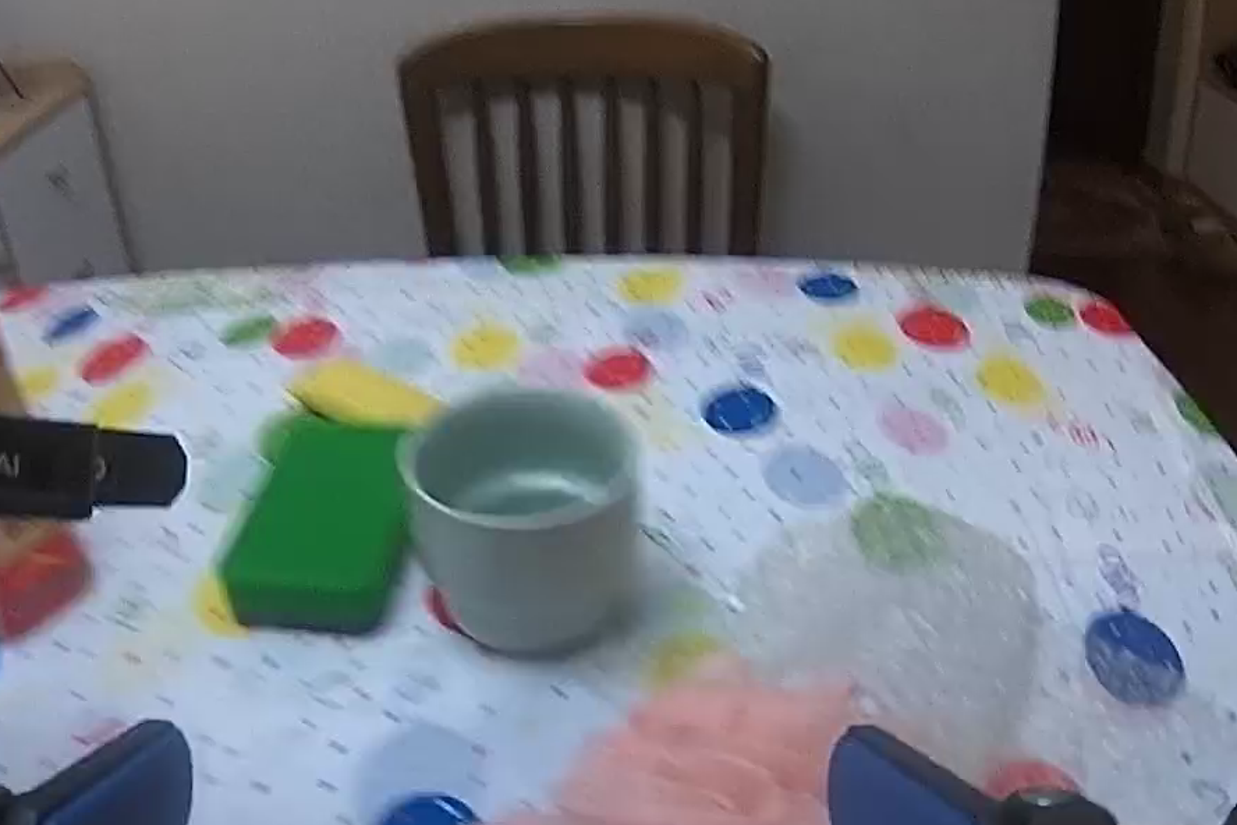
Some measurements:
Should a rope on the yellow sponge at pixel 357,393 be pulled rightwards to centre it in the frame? Yes
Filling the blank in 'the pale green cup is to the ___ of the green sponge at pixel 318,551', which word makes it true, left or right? Right
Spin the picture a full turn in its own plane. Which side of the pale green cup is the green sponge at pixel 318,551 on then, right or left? Left
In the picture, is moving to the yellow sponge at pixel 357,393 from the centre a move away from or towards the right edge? Away from
